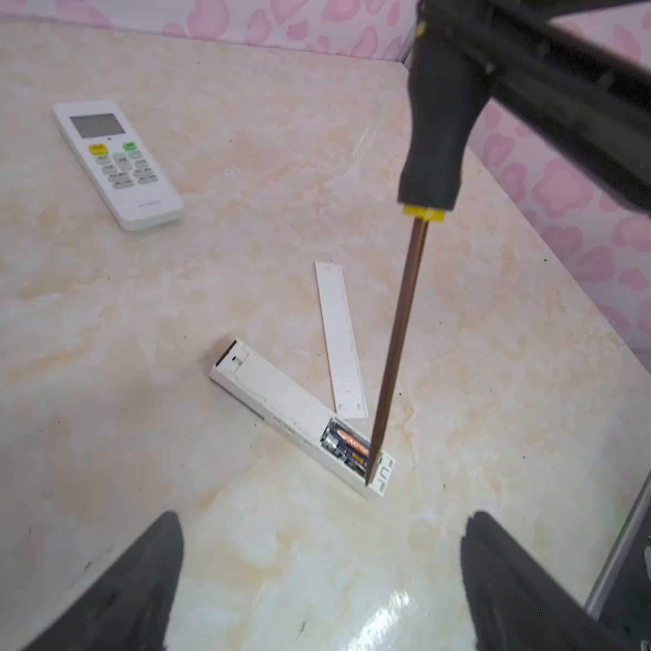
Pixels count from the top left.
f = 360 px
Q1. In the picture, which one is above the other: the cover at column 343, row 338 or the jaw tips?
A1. the cover at column 343, row 338

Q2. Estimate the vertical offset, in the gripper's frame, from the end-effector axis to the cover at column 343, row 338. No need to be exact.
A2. down: 7 cm

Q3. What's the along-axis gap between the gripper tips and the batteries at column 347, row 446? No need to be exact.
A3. about 14 cm

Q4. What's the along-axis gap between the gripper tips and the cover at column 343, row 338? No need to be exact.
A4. about 24 cm

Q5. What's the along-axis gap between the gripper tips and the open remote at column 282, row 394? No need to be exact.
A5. about 16 cm

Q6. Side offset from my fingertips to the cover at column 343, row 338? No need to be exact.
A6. right: 2 cm

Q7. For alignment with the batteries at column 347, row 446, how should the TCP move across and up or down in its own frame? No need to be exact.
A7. right: 2 cm and down: 11 cm

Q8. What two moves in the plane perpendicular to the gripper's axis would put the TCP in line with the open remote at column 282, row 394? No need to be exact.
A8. left: 3 cm and down: 7 cm

